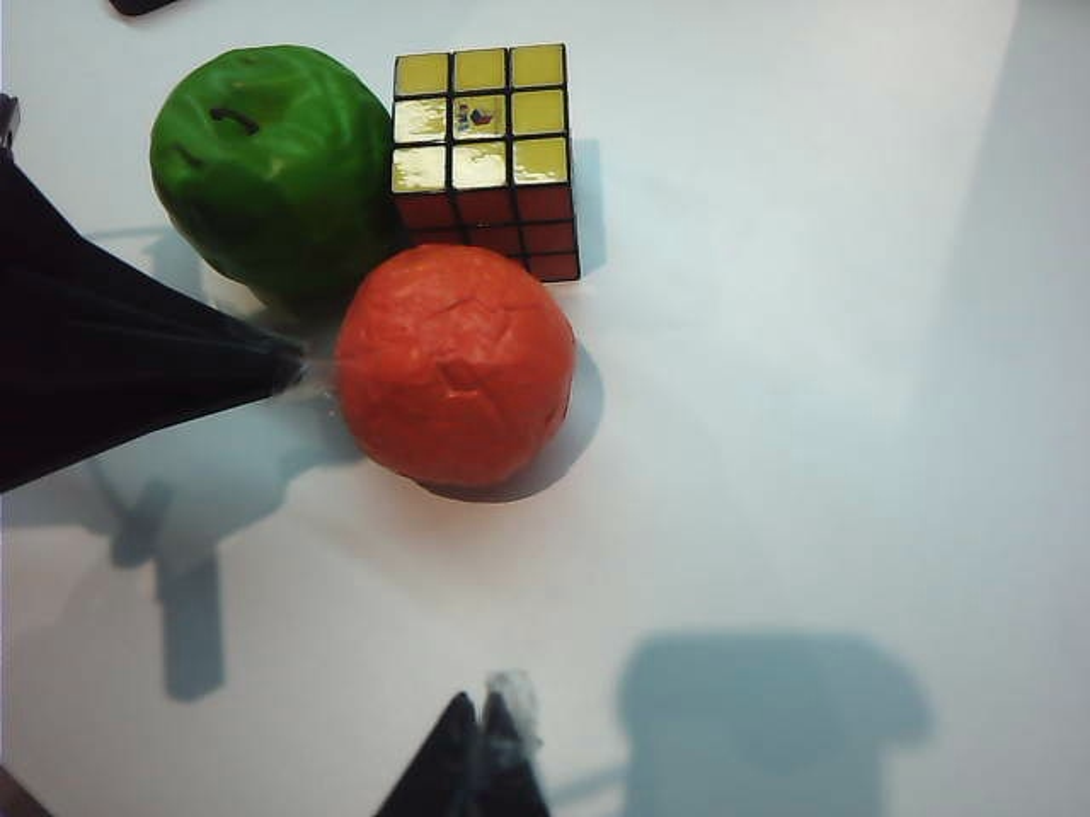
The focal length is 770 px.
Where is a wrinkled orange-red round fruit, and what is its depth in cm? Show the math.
Pixel: (455, 344)
Edge pixels: (454, 245), (454, 484)
Size in pixels = 484 - 245 = 239 px
Real size ≈ 6.9 cm
Distance = focal length * real size / size in pixels = 770 * 6.9 / 239 = 22.2 cm
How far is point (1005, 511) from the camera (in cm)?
24.8
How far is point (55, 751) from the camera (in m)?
0.24
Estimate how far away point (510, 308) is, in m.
0.21
